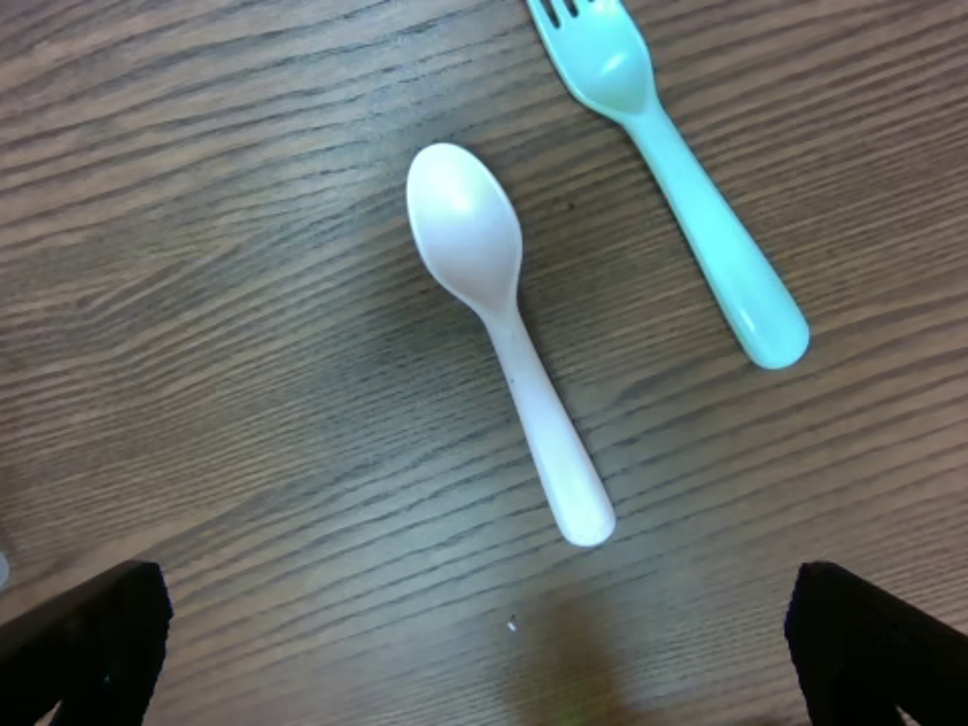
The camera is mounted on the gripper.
(1) is the teal fork located at <591, 39> left of the jaws
Solution: Nope
(2) how far forward along the tool axis is the teal fork located at <591, 39> relative to the finger tips
Tell me briefly.
Solution: About 14.0 centimetres.
(3) Along the tool's up/down axis, how far is the white spoon located at <466, 232> from the gripper's pointing line? Tell me briefly.
Solution: Should be 2.3 centimetres up.
(4) How far past the fingertips, in the pointing direction, is the white spoon located at <466, 232>? Tell me briefly.
Solution: Approx. 12.9 centimetres.
(5) In the gripper frame, how far must I translate up or down so I'm aligned with the teal fork located at <591, 39>? Answer in a sentence.
Solution: Moving 7.7 centimetres up aligns it.
